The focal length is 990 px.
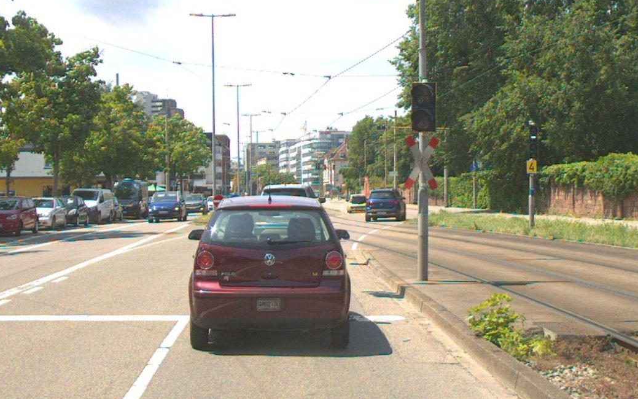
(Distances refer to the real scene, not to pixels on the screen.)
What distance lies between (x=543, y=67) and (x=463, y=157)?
859cm

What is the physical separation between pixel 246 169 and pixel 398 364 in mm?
45204

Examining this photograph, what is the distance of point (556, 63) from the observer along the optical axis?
2205 inches

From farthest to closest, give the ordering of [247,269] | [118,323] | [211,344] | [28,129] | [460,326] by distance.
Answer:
[28,129] > [118,323] > [460,326] > [211,344] > [247,269]

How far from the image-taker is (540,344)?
8.67 m

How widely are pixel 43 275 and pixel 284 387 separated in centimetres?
1204

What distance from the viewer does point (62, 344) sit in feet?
33.0

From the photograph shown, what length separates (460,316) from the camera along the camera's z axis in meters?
11.2

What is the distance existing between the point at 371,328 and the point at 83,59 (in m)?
49.3

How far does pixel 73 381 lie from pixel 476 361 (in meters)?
3.69

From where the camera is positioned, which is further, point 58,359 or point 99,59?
point 99,59

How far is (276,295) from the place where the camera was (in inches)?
357

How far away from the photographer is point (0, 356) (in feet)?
30.3

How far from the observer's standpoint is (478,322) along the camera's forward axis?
32.3 feet

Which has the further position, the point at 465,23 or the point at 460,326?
the point at 465,23

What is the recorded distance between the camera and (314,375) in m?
8.41

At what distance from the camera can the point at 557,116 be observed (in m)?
53.4

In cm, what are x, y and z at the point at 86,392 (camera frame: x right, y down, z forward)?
(-178, 142, 760)

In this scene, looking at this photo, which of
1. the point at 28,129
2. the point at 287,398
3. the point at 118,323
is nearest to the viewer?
the point at 287,398

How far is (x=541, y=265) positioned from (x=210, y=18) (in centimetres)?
3472

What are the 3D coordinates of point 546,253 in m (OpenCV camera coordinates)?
(5.26, 1.18, 23.01)

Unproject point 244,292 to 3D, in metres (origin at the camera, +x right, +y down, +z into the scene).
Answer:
(-0.70, 0.82, 9.17)

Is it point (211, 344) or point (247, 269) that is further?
point (211, 344)
